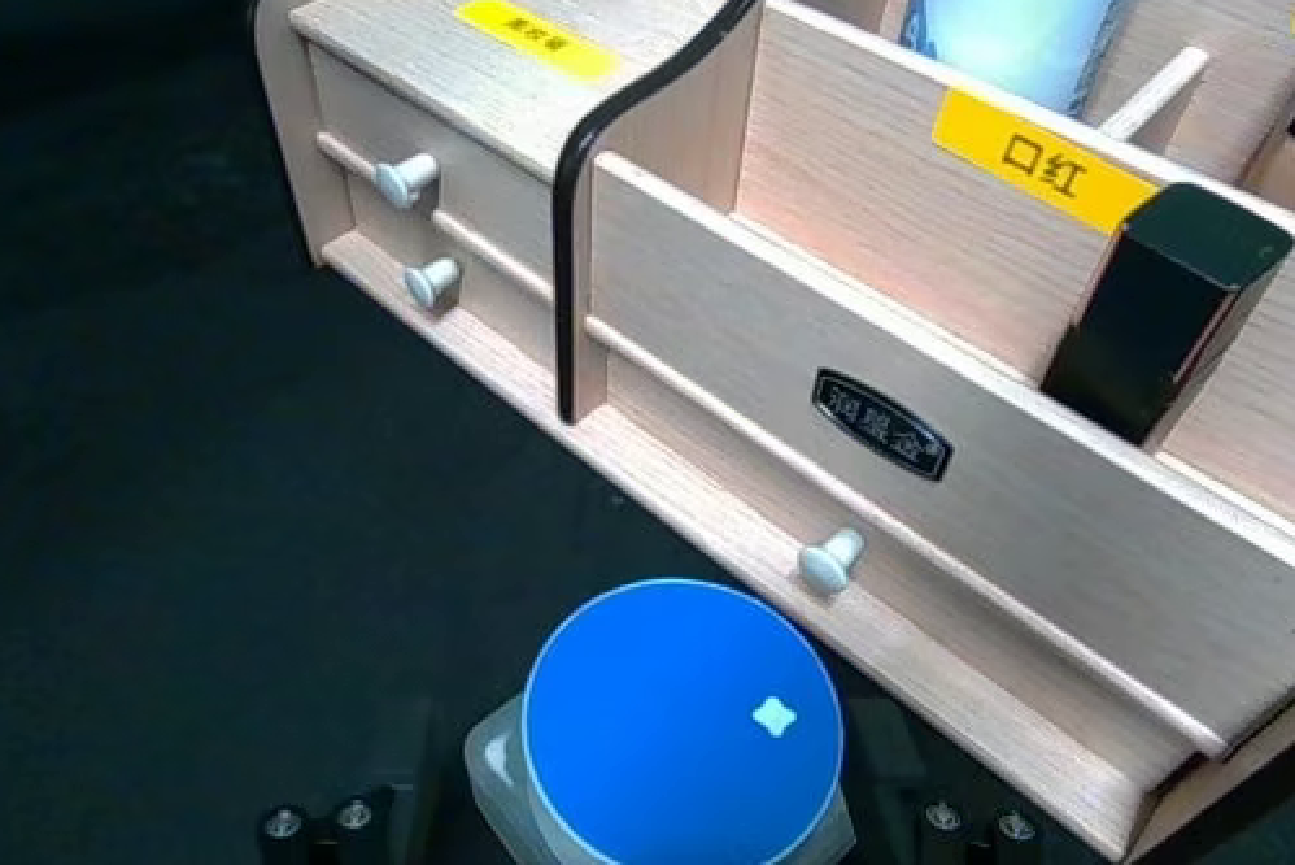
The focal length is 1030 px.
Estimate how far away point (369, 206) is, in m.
0.308
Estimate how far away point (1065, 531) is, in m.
0.178
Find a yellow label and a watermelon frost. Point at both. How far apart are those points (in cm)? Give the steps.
Yellow label: at (1041, 157), depth ≈ 20.4 cm
Watermelon frost: at (686, 726), depth ≈ 16.9 cm
Gap across the image ≈ 12.7 cm
Depth gap = 20.4 - 16.9 = 3.5 cm
Straight-line distance = √(gap across the image² + depth gap²) = √(12.7² + 3.5²) = 13.2 cm
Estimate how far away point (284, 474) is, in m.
0.271
